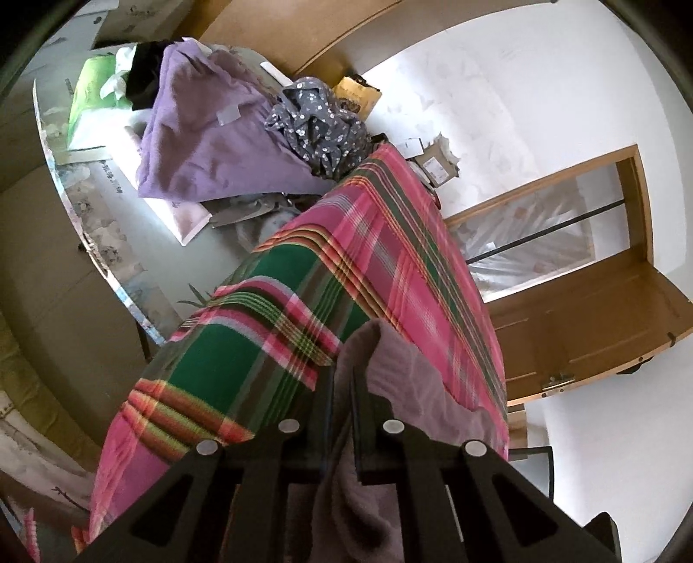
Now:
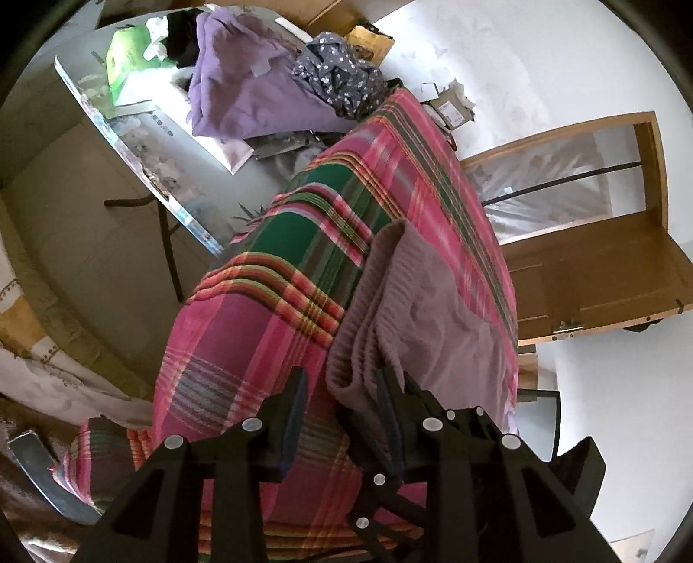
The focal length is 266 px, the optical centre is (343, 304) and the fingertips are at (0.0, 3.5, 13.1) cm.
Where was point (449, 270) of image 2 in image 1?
[436, 370]
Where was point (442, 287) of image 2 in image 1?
[427, 396]
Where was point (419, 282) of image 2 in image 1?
[401, 403]
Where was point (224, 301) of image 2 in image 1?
[135, 452]
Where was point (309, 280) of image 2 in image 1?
[244, 430]
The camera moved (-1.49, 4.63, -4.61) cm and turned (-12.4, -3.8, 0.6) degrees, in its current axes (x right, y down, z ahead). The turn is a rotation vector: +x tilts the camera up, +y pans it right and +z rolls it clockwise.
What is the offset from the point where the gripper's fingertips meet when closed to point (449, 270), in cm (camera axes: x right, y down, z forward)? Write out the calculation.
Match in image 1: (436, 370)
Lens distortion: too large to triangulate
Estimated depth: about 23.9 cm
Right of the camera: about 10.2 cm
Down from the camera: about -3.3 cm
Offset = (right, down, depth) - fingertips = (10.2, -3.3, 23.9) - (0.0, 3.5, 13.1) = (10.2, -6.8, 10.8) cm
Between the fingers? no
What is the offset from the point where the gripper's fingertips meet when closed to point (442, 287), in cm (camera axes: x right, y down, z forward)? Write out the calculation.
Match in image 1: (427, 396)
Lens distortion: too large to triangulate
Estimated depth: about 21.4 cm
Right of the camera: about 8.3 cm
Down from the camera: about -1.4 cm
Offset = (right, down, depth) - fingertips = (8.3, -1.4, 21.4) - (0.0, 3.5, 13.1) = (8.3, -4.9, 8.3) cm
Between the fingers? no
